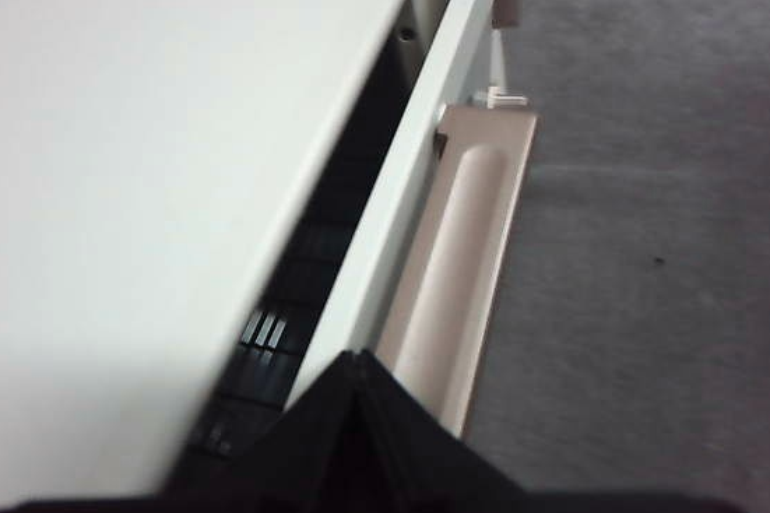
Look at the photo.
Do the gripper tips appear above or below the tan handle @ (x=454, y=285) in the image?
below
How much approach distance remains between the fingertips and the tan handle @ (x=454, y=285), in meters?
0.034 meters
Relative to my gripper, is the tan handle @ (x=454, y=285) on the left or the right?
right
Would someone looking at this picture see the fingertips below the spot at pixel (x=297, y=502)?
no
